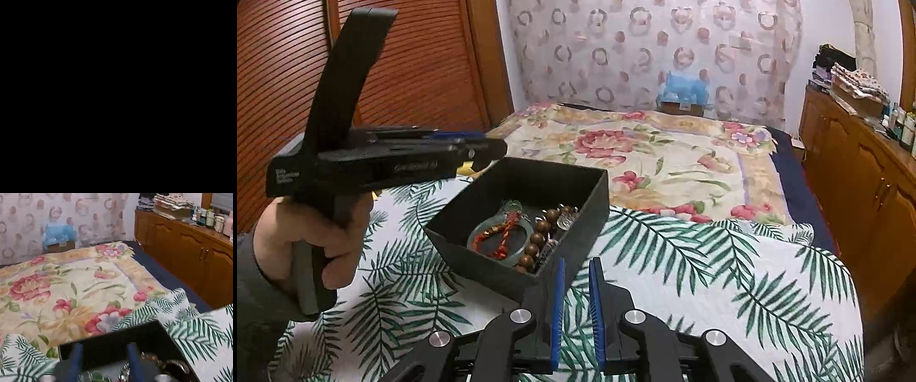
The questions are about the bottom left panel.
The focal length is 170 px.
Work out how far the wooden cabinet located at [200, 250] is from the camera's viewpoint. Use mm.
1262 mm
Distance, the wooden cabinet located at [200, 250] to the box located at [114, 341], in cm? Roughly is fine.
135 cm
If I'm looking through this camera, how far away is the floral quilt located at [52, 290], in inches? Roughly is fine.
33 in
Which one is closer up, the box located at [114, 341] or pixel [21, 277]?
The box located at [114, 341]
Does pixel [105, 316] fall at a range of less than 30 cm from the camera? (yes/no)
No
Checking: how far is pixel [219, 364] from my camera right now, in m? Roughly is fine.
0.20 m
